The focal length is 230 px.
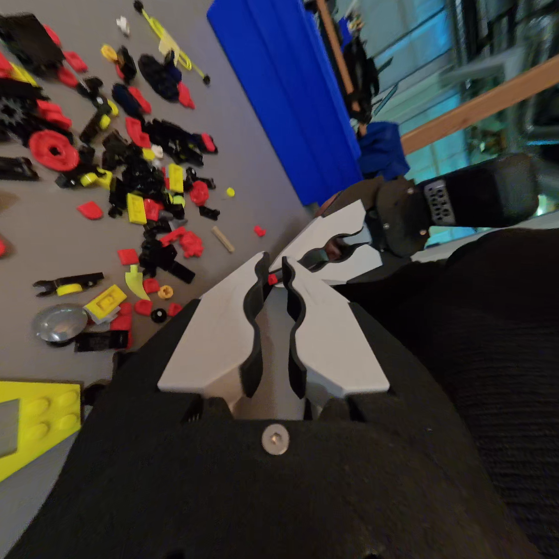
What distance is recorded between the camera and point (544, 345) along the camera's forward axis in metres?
0.184

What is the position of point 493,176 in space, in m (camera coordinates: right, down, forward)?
(0.132, -0.064, 0.145)

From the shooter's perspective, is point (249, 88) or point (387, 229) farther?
point (249, 88)

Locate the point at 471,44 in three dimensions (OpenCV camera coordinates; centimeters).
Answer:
(306.1, -375.3, 373.9)

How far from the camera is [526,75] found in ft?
6.153

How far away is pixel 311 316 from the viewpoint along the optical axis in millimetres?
89

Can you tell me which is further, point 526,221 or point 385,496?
point 526,221

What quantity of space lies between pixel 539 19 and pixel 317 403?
4.407 m

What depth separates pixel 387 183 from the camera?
208 mm

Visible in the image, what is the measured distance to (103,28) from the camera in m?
0.153

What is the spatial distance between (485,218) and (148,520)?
221mm

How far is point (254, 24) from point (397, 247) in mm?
307

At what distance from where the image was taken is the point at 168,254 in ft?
0.469

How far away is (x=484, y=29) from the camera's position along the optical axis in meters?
3.454

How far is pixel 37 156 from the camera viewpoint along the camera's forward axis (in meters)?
0.101

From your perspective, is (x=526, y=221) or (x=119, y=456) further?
(x=526, y=221)

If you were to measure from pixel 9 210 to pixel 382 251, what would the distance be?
239 millimetres

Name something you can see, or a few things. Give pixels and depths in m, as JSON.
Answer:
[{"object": "blue panel", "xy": [287, 90], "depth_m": 0.302}]
